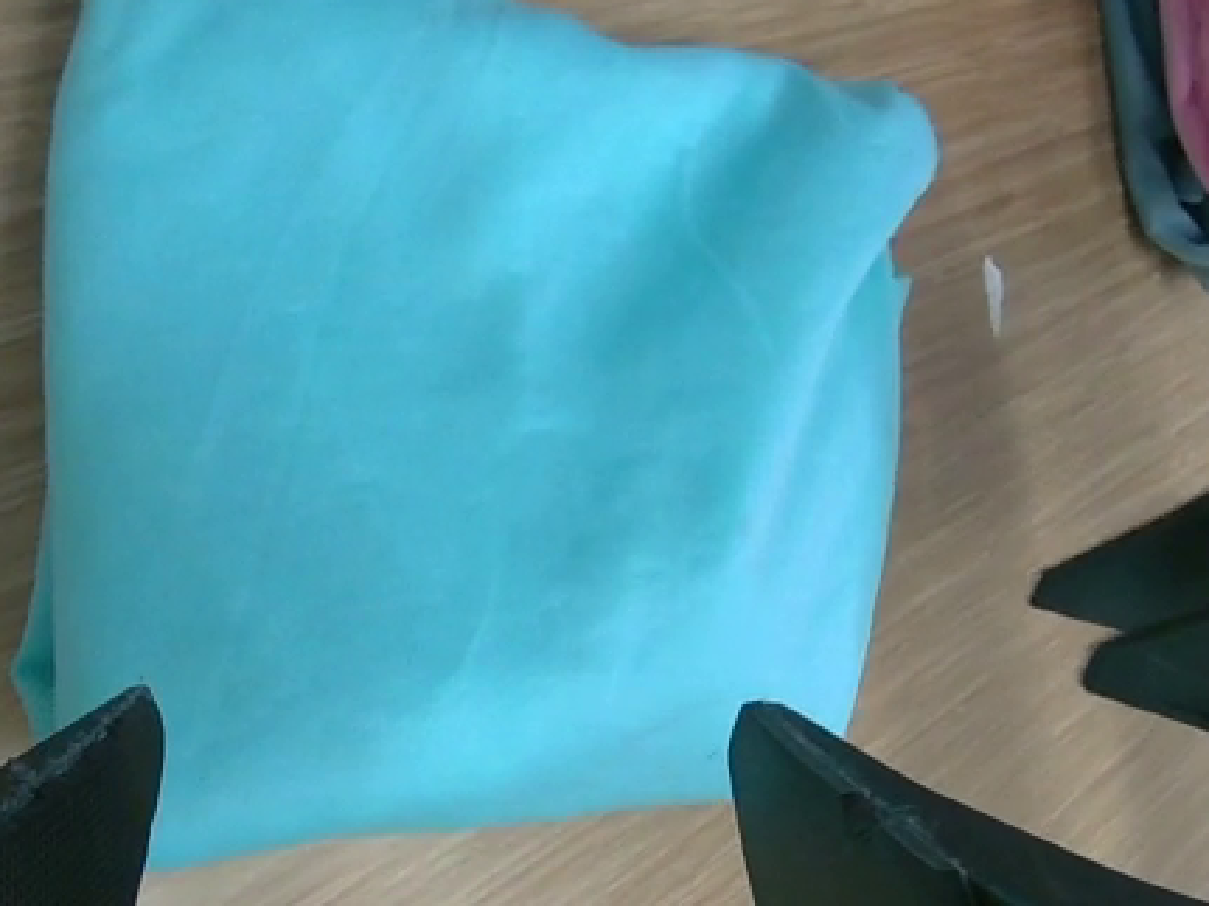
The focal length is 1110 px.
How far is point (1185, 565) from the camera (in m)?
0.328
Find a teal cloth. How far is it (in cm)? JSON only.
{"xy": [472, 321], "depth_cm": 24.0}
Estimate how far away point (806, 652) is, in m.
0.286
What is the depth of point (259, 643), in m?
0.202
